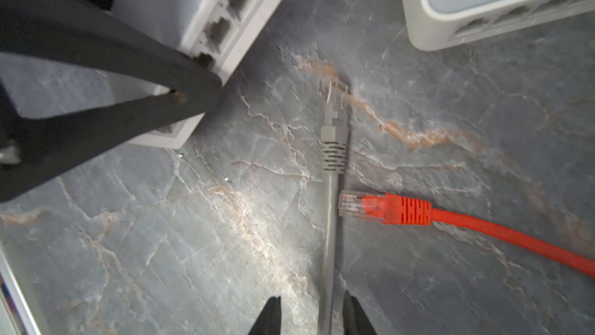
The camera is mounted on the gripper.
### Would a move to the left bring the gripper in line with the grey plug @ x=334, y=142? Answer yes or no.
no

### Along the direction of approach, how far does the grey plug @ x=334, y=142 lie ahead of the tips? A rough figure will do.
It's 2 inches.

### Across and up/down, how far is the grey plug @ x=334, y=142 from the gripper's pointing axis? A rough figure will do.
You'd move 1 inch to the right and 2 inches up.

